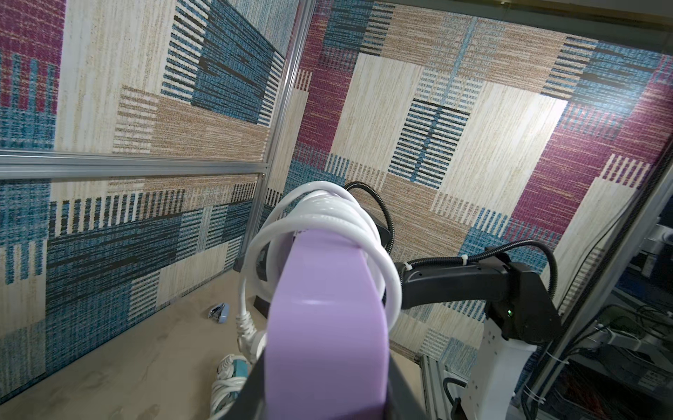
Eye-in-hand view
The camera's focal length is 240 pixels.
Along the viewing direction, how far away is the point at (474, 268), in centimetres? Leave out the unit.
38.5

What's the as-the-crow-flies distance from the point at (328, 176) to the point at (127, 205), in centimetres? Leave out the unit.
53.7

How much further from the camera does the point at (328, 176) appear to be than the point at (206, 183), in centimetres? Leave out the unit.
16.8

Determine the distance from the point at (206, 183) to the point at (62, 288). I need it in centimetres. Leave out the unit.
33.2

Which is farther away in this picture, the point at (62, 288) or the point at (392, 15)?
point at (392, 15)

So how far away from us is the point at (61, 333) in this picture, in centimetres? Leave out the unit.
43.0

Camera-to-point at (127, 205) range, in centimetres? Leave out the unit.
47.0

Give me the direct distance from the point at (474, 268) to the point at (392, 15). I need it in centimetres. Leave out the unit.
68.7

